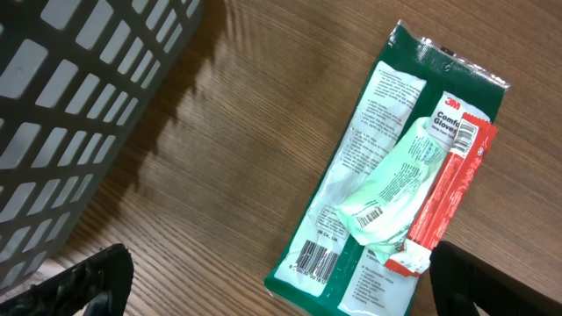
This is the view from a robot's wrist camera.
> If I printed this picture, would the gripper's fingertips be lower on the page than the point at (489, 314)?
No.
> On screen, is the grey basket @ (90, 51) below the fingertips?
No.
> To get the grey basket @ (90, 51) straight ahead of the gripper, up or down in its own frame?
For pointing at the grey basket @ (90, 51), the required vertical shift in the tool frame is up.
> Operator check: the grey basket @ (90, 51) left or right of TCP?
Left, that's it.
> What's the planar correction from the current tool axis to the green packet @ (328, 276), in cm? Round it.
In the gripper's own frame, pointing the fingers straight at the green packet @ (328, 276) calls for a shift of 4 cm to the right and 15 cm down.
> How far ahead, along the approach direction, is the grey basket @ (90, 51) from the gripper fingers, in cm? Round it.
About 11 cm, forward only.
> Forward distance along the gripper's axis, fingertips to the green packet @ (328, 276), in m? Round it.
0.12 m along the approach axis.
